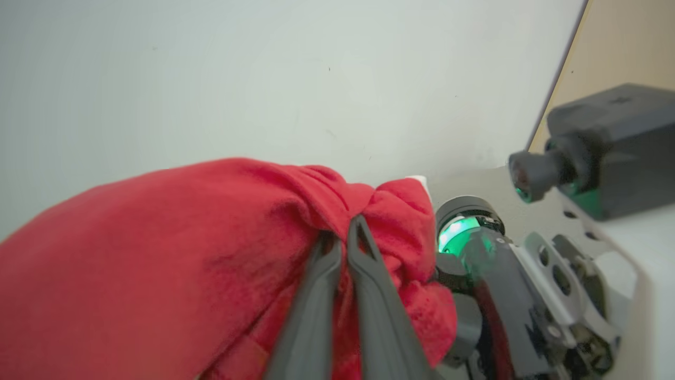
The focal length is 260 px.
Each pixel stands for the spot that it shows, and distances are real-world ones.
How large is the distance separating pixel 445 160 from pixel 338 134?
2.003 ft

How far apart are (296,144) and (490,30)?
836mm

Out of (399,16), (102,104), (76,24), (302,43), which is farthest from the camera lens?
(399,16)

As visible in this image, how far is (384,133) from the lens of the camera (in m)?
0.845

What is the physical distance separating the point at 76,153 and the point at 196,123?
20.6 centimetres

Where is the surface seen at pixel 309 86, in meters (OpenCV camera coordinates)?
(-0.072, -0.279, 0.630)

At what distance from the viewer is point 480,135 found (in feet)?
3.772

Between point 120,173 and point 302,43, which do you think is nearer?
point 120,173

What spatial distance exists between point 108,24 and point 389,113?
2.245 feet

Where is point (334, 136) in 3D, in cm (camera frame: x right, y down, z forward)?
(-1.1, -18.1, 73.7)

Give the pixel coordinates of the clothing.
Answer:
[158, 264]

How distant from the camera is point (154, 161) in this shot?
0.505 meters

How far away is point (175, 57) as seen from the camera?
45.7 centimetres

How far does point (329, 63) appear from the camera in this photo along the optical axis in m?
0.633

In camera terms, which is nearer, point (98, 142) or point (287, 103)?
point (98, 142)

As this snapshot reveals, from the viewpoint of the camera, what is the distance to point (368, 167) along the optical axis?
871 mm

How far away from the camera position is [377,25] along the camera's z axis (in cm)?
66.3

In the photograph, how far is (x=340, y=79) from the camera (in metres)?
0.669
